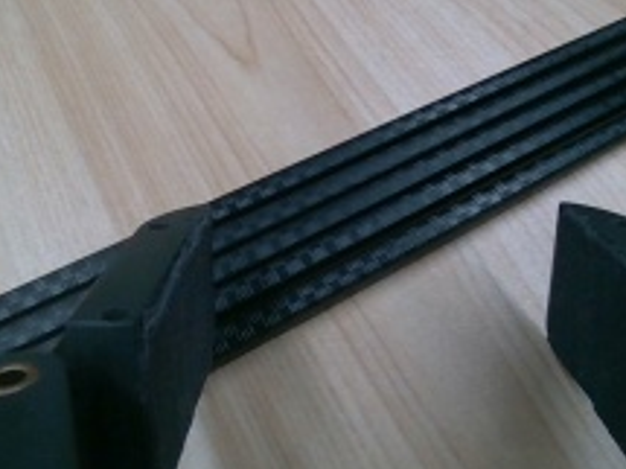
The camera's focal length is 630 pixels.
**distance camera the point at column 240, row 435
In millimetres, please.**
approximately 104 mm

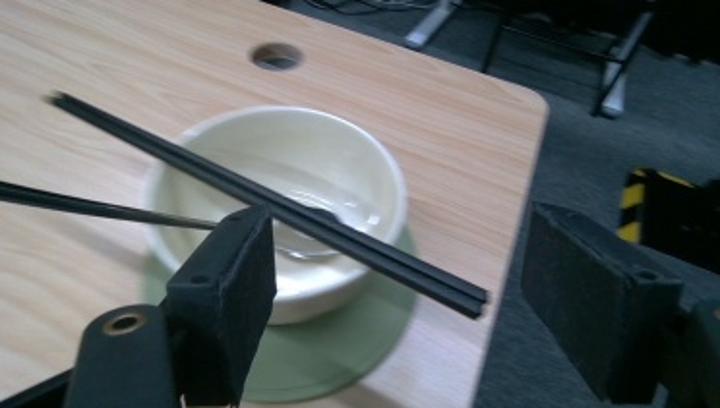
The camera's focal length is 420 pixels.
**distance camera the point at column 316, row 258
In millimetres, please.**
approximately 241 mm

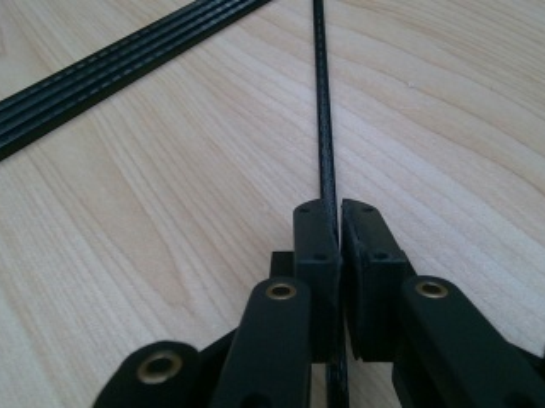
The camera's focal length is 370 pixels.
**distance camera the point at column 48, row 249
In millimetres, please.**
approximately 121 mm

